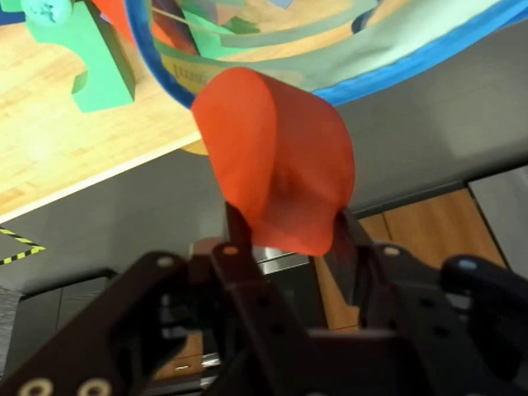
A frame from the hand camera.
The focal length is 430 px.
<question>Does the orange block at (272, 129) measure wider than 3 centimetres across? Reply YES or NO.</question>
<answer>YES</answer>
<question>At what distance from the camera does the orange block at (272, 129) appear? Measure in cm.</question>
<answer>15.7 centimetres</answer>
